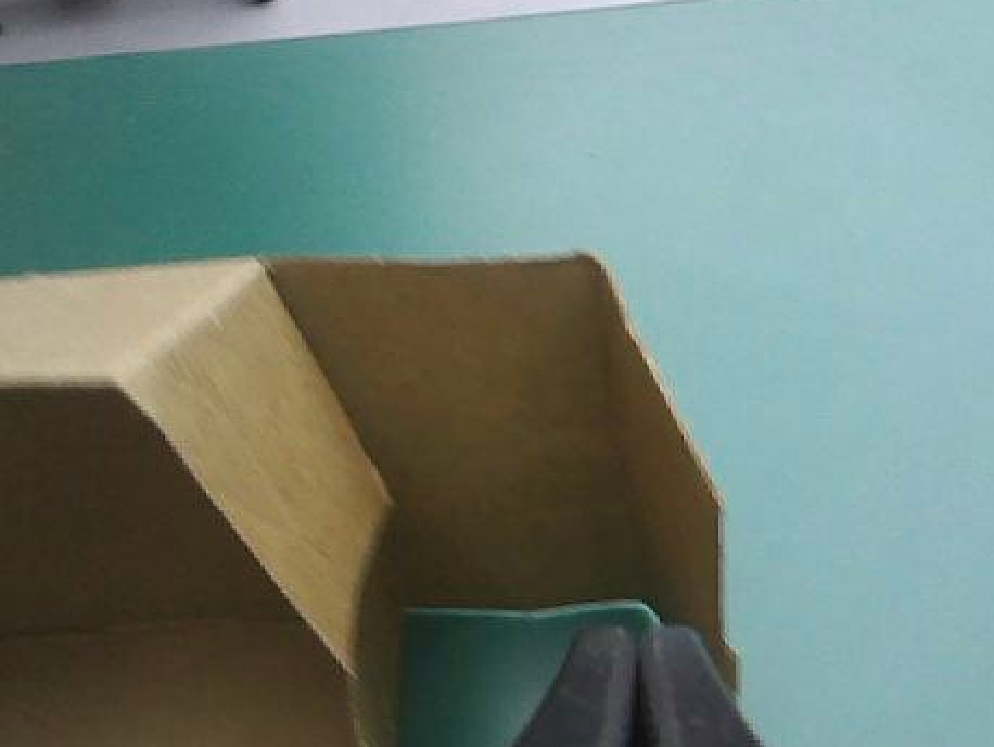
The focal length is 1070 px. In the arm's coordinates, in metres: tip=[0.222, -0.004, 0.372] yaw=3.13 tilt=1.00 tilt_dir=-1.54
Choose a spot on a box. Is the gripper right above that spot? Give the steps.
Box: at (155, 711)
Going straight down, the gripper lands: below the image
Offset right in the image ≈ -0.195 m
Offset up in the image ≈ 0.107 m
Image right, in the arm's axes = (cos(yaw), sin(yaw)) = (cos(3.13), sin(3.13)) = (-1.000, 0.012)
Image up, in the arm's axes = (-sin(yaw), cos(yaw)) = (-0.012, -1.000)
Move = offset right × image right + offset up × image up = -0.195 × (-1.000, 0.012) + 0.107 × (-0.012, -1.000) = (0.194, -0.109) m
New position = tip + move = (0.222, -0.004) + (0.194, -0.109) = (0.416, -0.113) m
Length of the move = √(0.194² + (-0.109)²) = 0.223 m
Lined up (within 0.02 m)? 0.223 ≥ 0.02, so no
